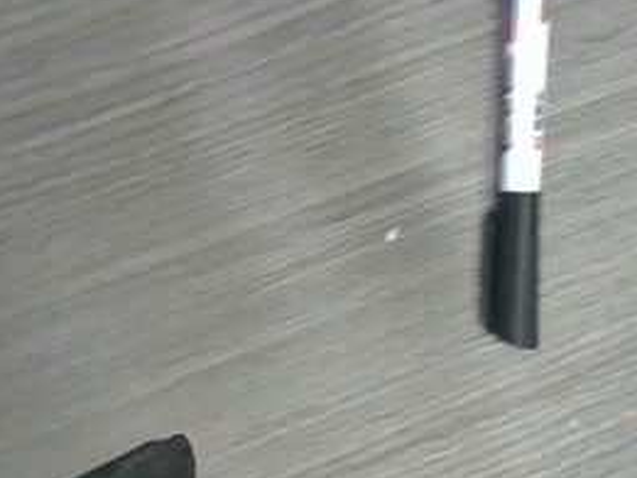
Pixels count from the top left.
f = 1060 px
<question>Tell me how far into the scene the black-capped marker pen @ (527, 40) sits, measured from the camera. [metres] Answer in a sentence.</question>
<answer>The range from the camera to the black-capped marker pen @ (527, 40) is 0.273 metres.</answer>
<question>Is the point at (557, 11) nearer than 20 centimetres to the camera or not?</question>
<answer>No</answer>
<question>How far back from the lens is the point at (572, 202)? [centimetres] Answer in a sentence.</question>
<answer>Relative to the camera, the point at (572, 202) sits at a depth of 28.4 centimetres.</answer>
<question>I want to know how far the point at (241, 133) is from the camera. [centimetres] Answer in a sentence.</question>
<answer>Measured from the camera, the point at (241, 133) is 27.9 centimetres away.</answer>
